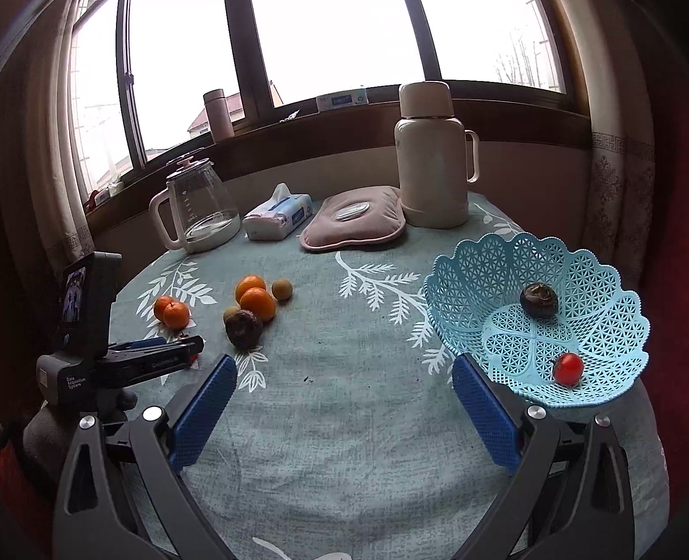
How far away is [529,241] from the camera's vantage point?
0.249m

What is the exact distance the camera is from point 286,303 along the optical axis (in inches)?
12.69

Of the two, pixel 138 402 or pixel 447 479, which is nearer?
pixel 447 479

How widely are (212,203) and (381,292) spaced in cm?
43.9

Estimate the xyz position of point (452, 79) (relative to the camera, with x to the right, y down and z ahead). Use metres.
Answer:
(0.314, -0.580, 0.574)

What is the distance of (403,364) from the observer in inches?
8.56

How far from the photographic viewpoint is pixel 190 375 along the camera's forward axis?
242mm

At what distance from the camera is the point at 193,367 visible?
252 millimetres

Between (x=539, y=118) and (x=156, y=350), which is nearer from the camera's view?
(x=156, y=350)

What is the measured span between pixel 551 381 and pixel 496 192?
2.091ft

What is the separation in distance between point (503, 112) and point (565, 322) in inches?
24.15

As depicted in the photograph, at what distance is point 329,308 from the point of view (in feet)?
0.984

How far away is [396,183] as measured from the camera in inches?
25.75

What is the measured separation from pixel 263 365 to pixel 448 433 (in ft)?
0.577

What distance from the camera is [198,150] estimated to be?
636mm

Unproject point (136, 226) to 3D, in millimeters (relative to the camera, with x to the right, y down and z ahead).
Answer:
(-740, -194, 737)

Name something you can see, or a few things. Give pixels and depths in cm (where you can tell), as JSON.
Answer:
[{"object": "small red tomato", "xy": [568, 369]}, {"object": "dark fruit", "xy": [539, 300], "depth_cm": 20.9}, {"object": "light blue basket", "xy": [608, 318]}]
